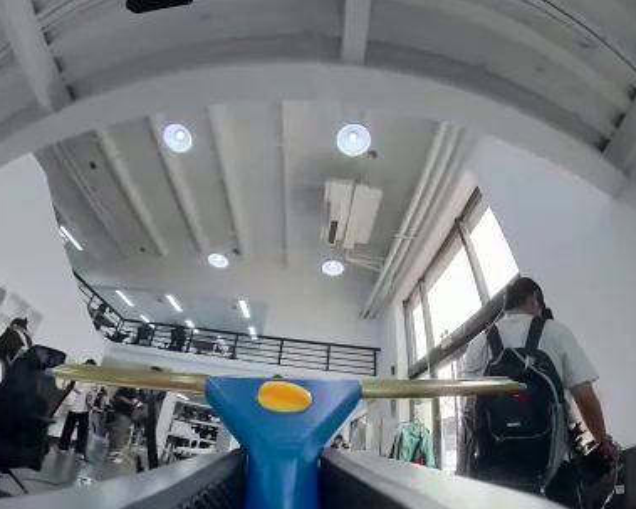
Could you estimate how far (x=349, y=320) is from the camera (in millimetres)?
7129

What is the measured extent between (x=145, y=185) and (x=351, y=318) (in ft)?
22.292

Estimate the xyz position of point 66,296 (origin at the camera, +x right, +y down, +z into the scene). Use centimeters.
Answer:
(-437.7, 45.3, 318.2)

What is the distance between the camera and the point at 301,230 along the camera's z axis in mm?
7071

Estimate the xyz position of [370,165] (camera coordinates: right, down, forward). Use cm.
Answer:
(107.5, -184.7, 537.2)

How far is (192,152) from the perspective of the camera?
562.9 centimetres

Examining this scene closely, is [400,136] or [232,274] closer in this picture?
[400,136]

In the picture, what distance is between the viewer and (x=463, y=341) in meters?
3.648

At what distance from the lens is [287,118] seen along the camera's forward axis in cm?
511.9

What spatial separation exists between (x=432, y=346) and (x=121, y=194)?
8521mm

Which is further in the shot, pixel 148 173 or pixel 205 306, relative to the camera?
pixel 205 306

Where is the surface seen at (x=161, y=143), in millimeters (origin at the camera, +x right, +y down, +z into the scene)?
(-3441, -2741, 5255)

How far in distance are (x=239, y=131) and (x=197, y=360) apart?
570.1cm

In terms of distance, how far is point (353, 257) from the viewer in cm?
653.8

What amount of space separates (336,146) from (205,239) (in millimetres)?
4659

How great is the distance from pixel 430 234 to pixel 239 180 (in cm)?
447.5

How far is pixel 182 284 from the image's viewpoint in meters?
7.172

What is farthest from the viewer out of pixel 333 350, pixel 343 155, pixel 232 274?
pixel 232 274

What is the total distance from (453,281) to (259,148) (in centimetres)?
482.9

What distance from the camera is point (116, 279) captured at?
7041 millimetres

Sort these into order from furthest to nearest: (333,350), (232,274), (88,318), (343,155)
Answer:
1. (232,274)
2. (333,350)
3. (343,155)
4. (88,318)

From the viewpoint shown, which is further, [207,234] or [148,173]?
[207,234]

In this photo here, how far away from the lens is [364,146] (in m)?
4.319
